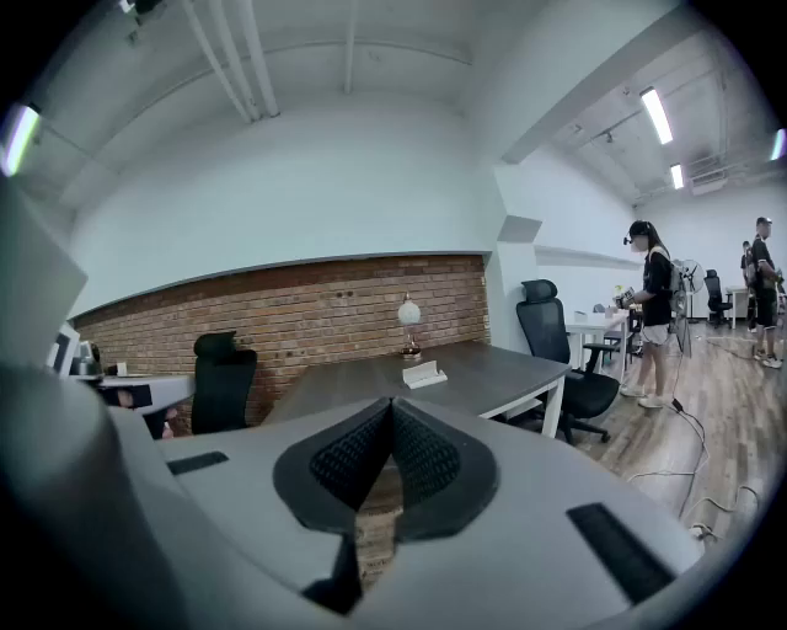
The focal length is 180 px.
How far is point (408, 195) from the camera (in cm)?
113.9
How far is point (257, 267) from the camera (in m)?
0.979
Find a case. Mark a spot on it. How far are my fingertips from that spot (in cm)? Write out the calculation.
Where the fingertips would meet: pixel (384, 398), depth: about 10.7 cm
Case: pixel (424, 374), depth: about 79.6 cm
Ahead = object depth - fingertip depth = 79.6 - 10.7 = 68.9 cm
Right of the fingertips: about 13.6 cm
Down from the fingertips: about 22.8 cm
Distance = sqrt(ahead^2 + right^2 + down^2) = sqrt(68.9^2 + 13.6^2 + 22.8^2) = 73.8 cm
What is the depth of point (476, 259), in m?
1.406
